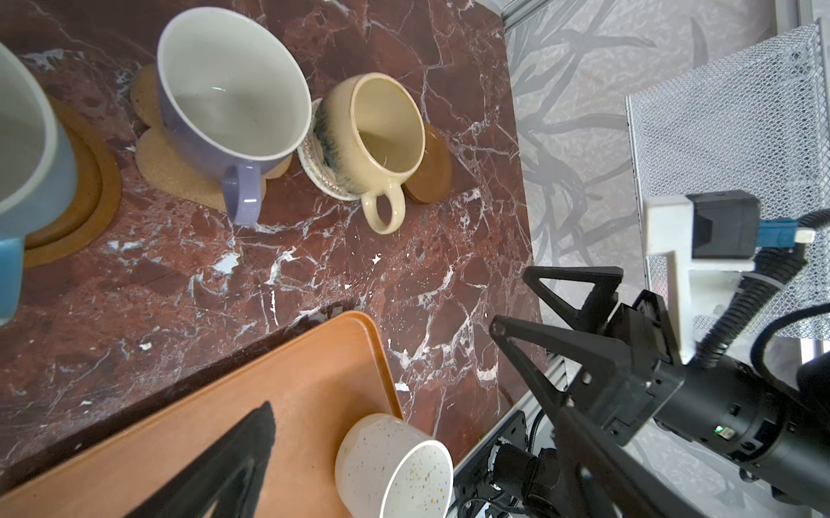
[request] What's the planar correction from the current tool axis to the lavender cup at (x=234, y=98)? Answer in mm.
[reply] Move 152 millimetres left and 91 millimetres up.
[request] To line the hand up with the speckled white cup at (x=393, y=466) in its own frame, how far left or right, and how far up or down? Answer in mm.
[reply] You'd move 15 millimetres left and 170 millimetres down.
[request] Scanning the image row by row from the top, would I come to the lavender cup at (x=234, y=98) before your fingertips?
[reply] Yep.
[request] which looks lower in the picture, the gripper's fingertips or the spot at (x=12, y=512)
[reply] In the picture, the spot at (x=12, y=512) appears lower than the gripper's fingertips.
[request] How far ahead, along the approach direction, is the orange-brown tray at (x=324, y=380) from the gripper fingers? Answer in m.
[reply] About 0.159 metres, forward only.
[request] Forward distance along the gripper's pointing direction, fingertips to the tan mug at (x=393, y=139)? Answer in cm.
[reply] 27.4 centimetres from the fingertips.
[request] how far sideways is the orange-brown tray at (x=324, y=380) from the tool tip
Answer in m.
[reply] 0.091 metres left, more or less.
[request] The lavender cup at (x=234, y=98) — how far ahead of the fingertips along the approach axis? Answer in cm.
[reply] Close to 22.6 centimetres.
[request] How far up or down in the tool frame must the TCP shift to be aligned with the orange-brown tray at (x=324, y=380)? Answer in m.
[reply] It's 0.156 metres down.
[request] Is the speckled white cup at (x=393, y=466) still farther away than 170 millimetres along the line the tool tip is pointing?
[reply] nope
